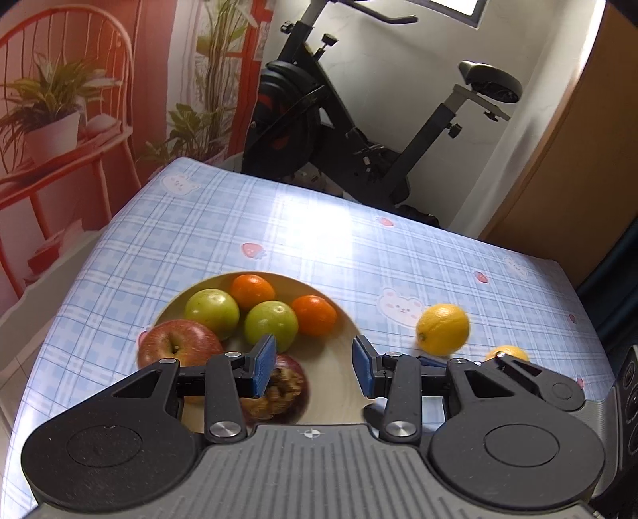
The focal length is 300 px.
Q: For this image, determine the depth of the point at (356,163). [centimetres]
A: 102.8
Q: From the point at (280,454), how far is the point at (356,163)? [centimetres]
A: 107.6
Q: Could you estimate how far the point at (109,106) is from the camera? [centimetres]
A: 47.4
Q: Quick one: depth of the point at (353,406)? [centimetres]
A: 22.9
